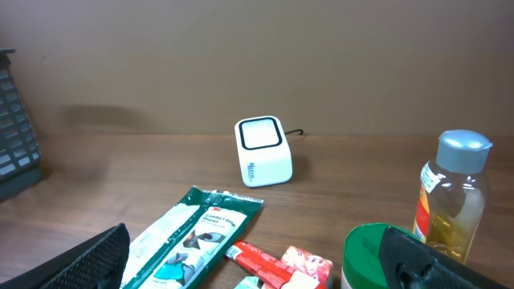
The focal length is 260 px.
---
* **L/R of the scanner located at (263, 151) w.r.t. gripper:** Right.
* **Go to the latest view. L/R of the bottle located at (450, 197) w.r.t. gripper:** Right.
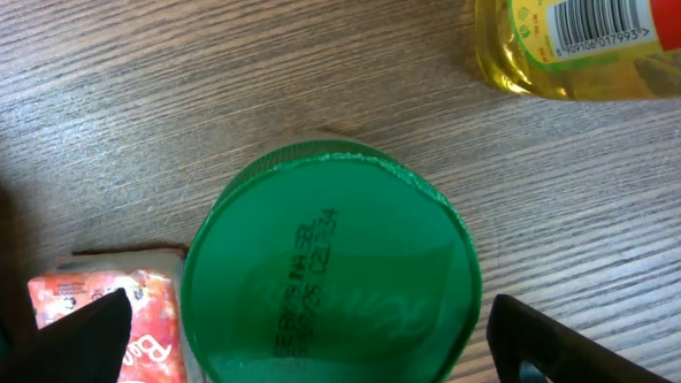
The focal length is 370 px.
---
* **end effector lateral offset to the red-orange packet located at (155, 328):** 5.8 centimeters to the left.
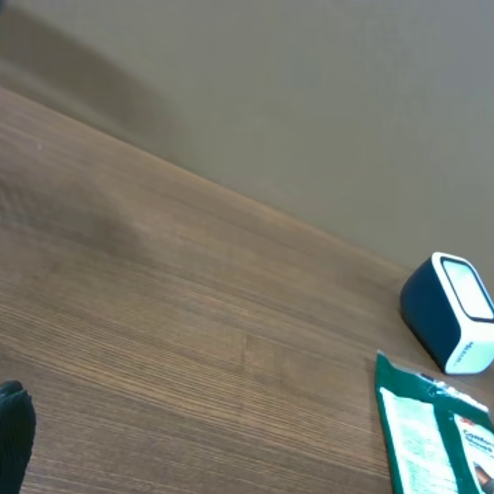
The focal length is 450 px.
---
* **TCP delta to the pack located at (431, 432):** 13.9 centimeters to the right, 23.0 centimeters down, 19.5 centimeters forward.
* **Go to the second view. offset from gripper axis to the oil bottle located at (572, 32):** 7.3 centimeters to the right, 6.4 centimeters up.
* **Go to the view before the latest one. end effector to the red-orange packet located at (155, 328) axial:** 3.1 centimeters.
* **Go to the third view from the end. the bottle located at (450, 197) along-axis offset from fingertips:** 10.6 centimeters.
